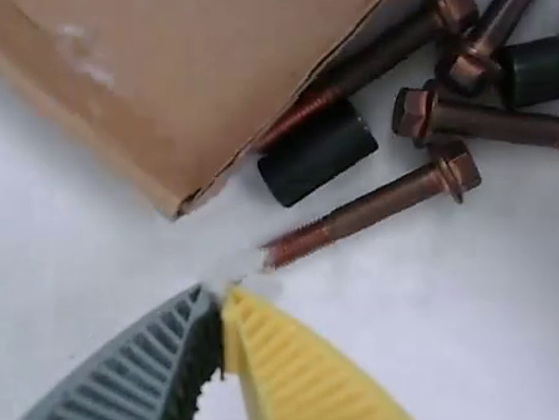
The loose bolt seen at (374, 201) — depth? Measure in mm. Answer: ~187 millimeters
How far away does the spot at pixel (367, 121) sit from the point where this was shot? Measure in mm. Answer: ~191 millimeters
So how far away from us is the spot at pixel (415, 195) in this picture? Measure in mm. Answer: ~183 millimeters
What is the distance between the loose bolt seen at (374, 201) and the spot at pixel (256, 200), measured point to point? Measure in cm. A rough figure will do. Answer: ~4 centimeters
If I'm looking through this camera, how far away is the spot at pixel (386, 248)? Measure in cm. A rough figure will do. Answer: ~20 centimeters
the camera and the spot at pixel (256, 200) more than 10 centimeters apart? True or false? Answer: true
